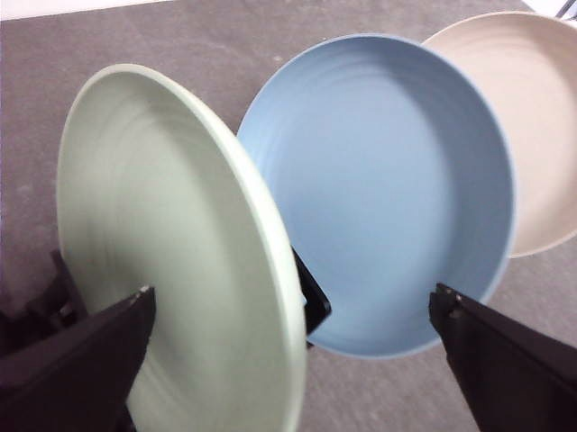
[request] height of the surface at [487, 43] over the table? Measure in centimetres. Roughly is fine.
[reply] It's 14 cm up.
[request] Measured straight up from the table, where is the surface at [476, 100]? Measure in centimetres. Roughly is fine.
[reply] It's 19 cm up.
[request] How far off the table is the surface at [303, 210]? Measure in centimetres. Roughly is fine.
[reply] Its height is 7 cm.
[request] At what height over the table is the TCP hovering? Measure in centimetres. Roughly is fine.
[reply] I'd estimate 18 cm.
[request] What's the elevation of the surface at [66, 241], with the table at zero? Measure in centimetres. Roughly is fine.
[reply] It's 6 cm up.
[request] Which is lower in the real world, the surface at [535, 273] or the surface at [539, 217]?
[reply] The surface at [535, 273] is lower.
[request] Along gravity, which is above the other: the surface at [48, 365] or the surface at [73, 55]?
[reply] The surface at [48, 365] is higher.
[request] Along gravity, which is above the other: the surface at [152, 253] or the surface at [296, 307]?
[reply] The surface at [296, 307] is higher.
